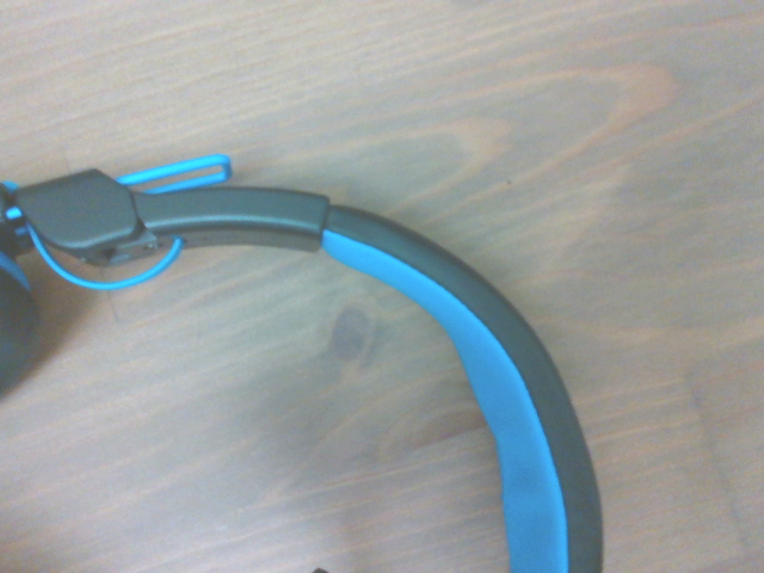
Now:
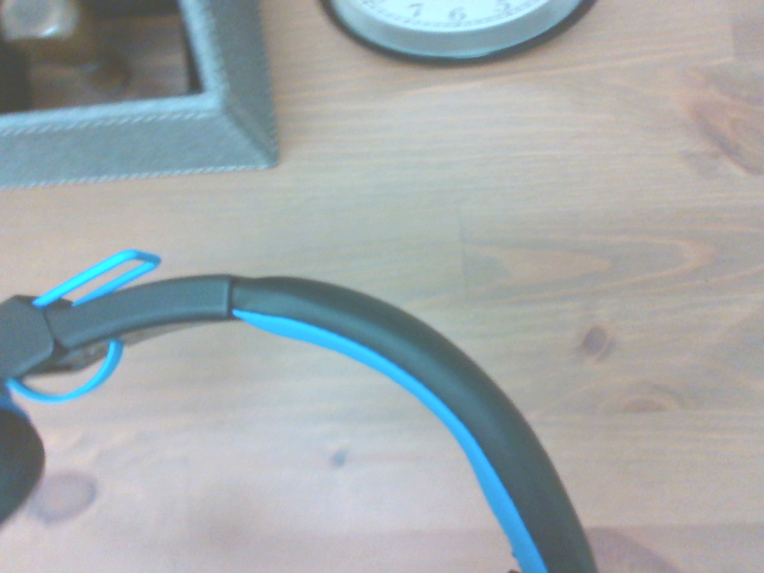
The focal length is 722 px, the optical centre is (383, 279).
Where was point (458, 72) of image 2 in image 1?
out of view
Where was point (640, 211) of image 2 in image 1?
[373, 90]
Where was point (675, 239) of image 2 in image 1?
[441, 124]
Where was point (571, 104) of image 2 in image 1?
out of view
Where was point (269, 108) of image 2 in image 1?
out of view
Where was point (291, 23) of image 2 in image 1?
out of view
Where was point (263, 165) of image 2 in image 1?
out of view
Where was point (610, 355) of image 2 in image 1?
[382, 350]
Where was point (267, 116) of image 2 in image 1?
out of view
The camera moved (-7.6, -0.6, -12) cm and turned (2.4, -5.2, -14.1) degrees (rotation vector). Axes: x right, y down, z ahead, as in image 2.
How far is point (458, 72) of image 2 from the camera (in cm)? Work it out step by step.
Same point in image 1: out of view, so can't triangulate
Estimated depth: about 28.9 cm
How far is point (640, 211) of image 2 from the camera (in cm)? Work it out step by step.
Same point in image 1: (373, 90)
Lens distortion: small
Corrected for the turn = (373, 90) rotated by (-2.4, 5.2, 14.1) degrees = (480, 132)
Parallax in x = 480 - 640 = -160 px
Pixels from centre = 480 - 383 = 97 px
Depth = (focal length * move right - pixels from centre * move ahead) / parallax = (722 * (-7.6) - 97 * (-12)) / (-160) = (-5487.2 - (-1164)) / (-160) = -4323.2 / (-160) = 27.0 cm
